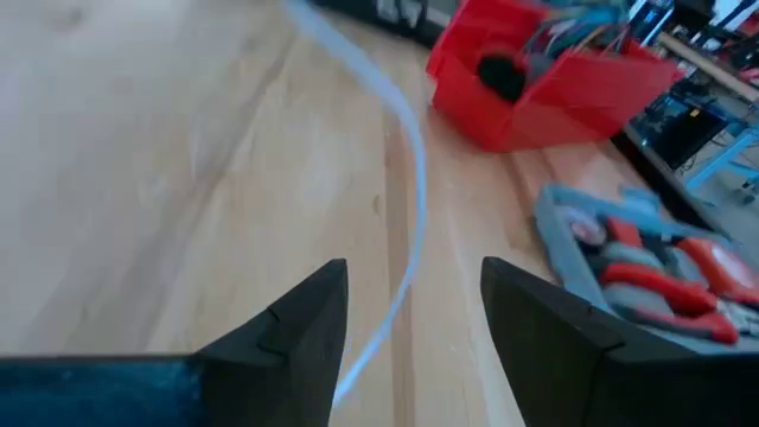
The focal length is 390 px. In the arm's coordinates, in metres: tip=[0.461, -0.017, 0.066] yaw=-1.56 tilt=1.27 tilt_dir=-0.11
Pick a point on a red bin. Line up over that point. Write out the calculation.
Red bin: pixel (597, 88)
Where the gripper would land: (344, 385)
Gap right in the image ≈ 0.179 m
Gap up in the image ≈ 0.249 m
Image right, in the arm's axes = (cos(yaw), sin(yaw)) = (cos(-1.56), sin(-1.56)) = (0.011, -1.000)
Image up, in the arm's axes = (-sin(yaw), cos(yaw)) = (1.000, 0.011)
Move = gap right * image right + gap up * image up = 0.179 * (0.011, -1.000) + 0.249 * (1.000, 0.011) = (0.251, -0.176) m
Goal = tip + move = (0.461, -0.017) + (0.251, -0.176) = (0.712, -0.193) m
Length of the move = sqrt(0.251^2 + (-0.176)^2) = 0.307 m
Lined up before moving (within 0.02 m)? 0.307 >= 0.02, so no
